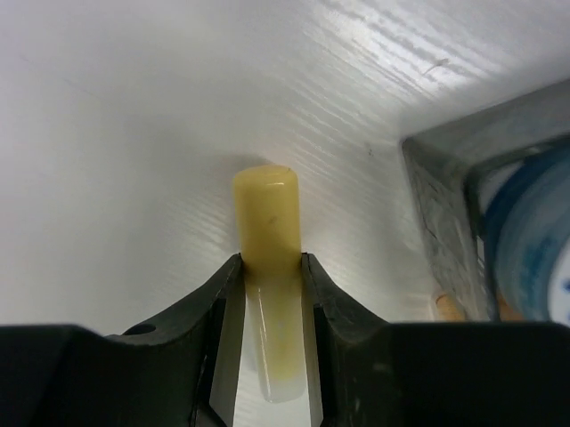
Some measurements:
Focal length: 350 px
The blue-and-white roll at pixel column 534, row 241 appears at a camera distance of 8.9 centimetres.
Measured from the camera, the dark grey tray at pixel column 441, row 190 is 11.2 centimetres away.
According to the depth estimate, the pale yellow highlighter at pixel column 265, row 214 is 12.9 centimetres from the camera.
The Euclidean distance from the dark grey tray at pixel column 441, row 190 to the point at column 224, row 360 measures 8.2 centimetres.
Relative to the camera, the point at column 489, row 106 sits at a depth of 14.0 centimetres.
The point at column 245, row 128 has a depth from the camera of 14.0 centimetres.
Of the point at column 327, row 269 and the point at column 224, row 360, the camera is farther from the point at column 327, row 269.
